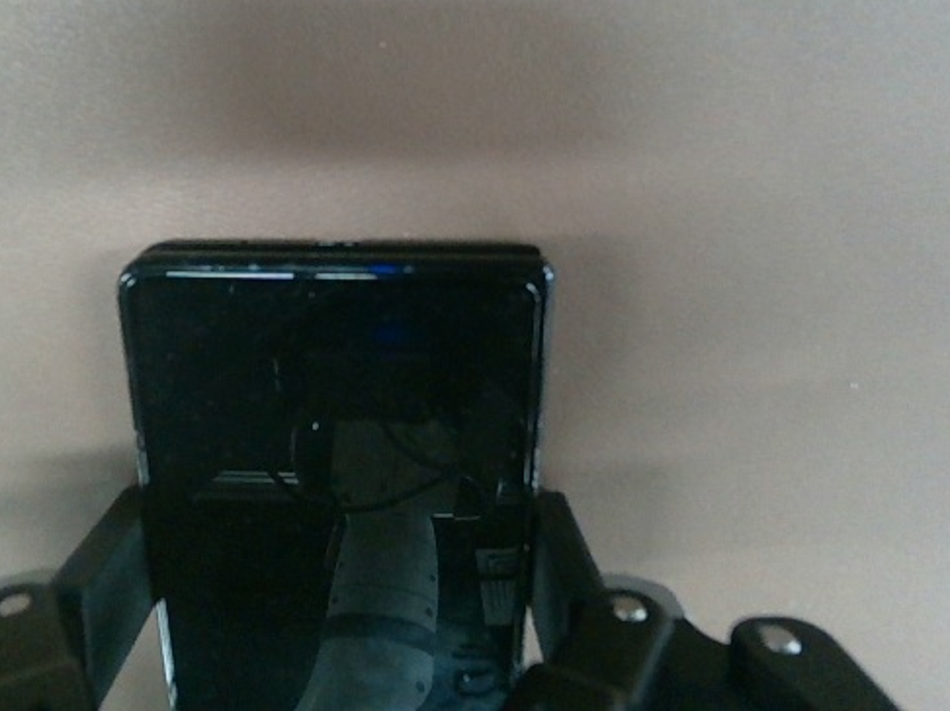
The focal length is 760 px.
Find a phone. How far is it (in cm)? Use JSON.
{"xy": [337, 393], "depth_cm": 12.9}
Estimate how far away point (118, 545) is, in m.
0.132
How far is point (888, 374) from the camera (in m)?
0.143
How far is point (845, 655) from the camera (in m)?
0.098
